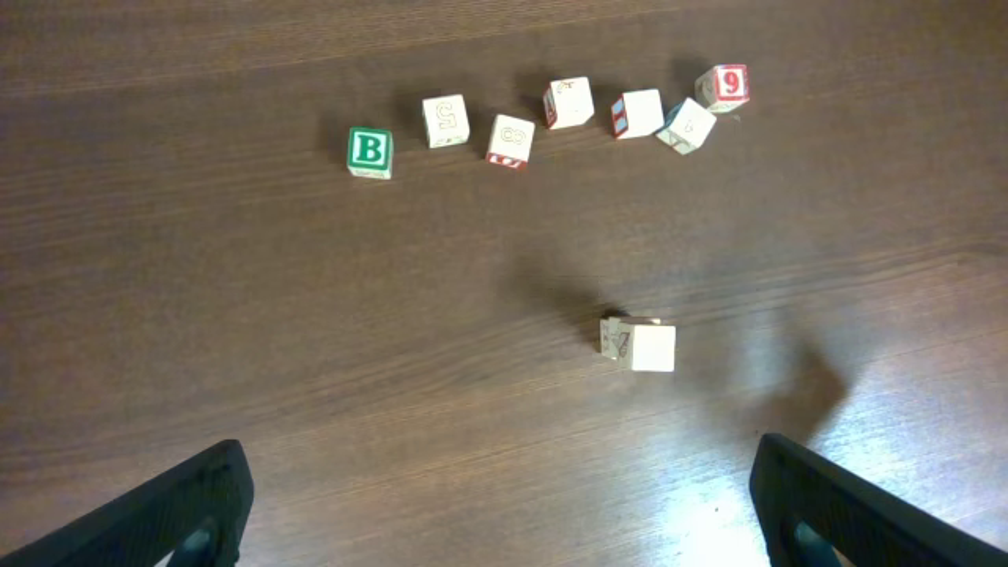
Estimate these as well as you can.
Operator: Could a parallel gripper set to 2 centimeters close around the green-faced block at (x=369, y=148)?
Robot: No
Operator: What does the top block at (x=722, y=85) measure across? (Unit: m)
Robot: Best guess: 0.042 meters.
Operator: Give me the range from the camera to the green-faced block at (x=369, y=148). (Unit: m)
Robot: Around 0.374 meters.
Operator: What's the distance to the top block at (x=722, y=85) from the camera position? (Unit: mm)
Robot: Looks like 418 millimeters.
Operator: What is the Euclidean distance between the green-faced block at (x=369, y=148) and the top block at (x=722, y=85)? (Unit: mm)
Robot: Around 289 millimeters.
